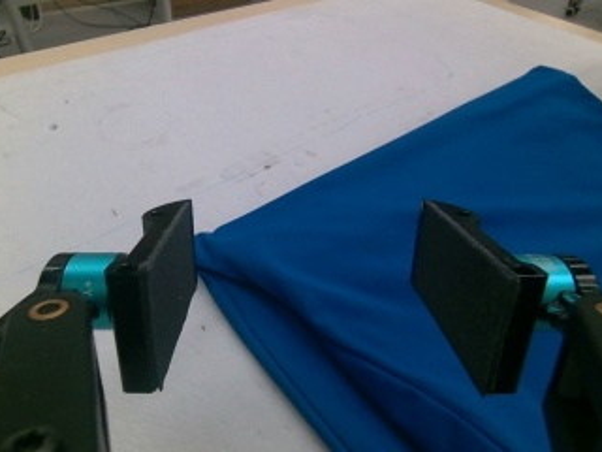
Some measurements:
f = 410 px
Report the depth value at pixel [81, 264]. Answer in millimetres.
Somewhere near 80mm.
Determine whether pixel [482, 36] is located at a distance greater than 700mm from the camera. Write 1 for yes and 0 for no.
0
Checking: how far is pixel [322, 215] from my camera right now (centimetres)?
Its depth is about 22.7cm.
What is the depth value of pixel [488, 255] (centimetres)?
About 8.4cm.
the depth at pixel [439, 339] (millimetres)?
Maybe 179mm.
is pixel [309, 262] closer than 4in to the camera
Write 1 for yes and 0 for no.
0
